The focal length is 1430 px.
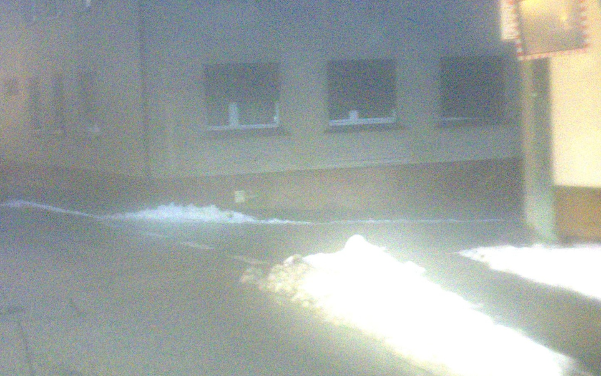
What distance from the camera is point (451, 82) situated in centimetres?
3268

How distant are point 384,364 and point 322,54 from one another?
2143 cm

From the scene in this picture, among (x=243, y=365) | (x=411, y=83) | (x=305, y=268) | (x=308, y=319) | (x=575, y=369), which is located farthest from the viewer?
(x=411, y=83)

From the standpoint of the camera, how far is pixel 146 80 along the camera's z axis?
30960mm

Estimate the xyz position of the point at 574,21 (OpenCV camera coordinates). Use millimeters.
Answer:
(2912, -1750, 15135)

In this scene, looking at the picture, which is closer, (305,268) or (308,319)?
(308,319)

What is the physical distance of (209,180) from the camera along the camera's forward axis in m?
30.3

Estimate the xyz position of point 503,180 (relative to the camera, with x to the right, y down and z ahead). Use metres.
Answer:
(4.71, -0.17, 33.12)

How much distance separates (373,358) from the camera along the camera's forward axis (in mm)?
10445

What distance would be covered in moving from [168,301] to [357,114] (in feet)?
59.8

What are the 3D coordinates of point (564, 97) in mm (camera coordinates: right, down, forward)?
(3221, -1094, 17433)

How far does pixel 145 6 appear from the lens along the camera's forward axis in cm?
3025

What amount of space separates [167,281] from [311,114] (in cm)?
1515

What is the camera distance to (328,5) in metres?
31.2

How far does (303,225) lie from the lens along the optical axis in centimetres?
2857

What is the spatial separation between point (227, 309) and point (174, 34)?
1723 cm

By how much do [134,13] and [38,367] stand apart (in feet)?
71.5

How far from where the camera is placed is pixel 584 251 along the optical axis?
15233mm

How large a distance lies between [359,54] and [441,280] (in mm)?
17977

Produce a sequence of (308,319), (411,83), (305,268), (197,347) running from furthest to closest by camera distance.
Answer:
(411,83), (305,268), (308,319), (197,347)

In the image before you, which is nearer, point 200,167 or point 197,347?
point 197,347

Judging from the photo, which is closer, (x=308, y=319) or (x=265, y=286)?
(x=308, y=319)

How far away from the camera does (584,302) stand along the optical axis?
1246cm
